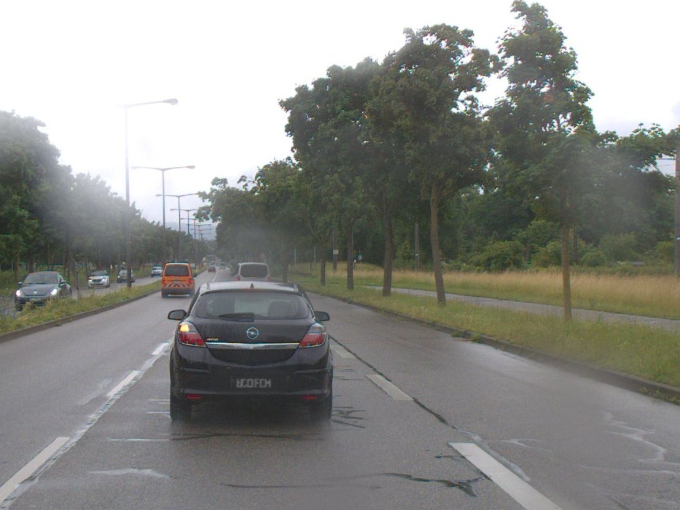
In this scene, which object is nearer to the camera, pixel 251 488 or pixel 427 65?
pixel 251 488

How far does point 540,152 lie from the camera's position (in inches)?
856

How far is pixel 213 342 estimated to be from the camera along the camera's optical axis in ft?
29.1

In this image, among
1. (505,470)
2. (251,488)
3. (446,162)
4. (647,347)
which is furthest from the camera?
(446,162)

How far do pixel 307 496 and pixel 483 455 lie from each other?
5.44ft

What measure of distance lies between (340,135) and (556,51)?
21.6m

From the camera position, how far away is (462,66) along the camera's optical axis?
1346 inches

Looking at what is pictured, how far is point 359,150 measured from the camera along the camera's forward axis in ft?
149

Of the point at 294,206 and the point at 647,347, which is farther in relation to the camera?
the point at 294,206

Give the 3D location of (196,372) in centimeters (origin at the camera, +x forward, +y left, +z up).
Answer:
(890, 134, -105)

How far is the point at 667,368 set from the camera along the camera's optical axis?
44.9ft

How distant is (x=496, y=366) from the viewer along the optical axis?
54.6ft

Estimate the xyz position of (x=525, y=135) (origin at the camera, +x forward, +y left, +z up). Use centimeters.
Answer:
(2071, -392, 243)

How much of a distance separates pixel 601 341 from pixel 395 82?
16.8 m

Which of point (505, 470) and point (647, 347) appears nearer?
point (505, 470)

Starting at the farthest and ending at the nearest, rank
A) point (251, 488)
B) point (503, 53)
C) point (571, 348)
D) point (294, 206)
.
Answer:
1. point (294, 206)
2. point (503, 53)
3. point (571, 348)
4. point (251, 488)

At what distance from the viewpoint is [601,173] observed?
1963cm

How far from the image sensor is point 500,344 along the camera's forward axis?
20850 mm

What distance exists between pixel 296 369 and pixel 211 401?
0.84 metres

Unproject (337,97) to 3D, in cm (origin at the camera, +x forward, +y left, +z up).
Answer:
(4378, 16, 684)

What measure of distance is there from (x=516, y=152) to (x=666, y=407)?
1087 cm

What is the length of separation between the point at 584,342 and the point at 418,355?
3048 mm

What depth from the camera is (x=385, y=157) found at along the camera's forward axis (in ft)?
157
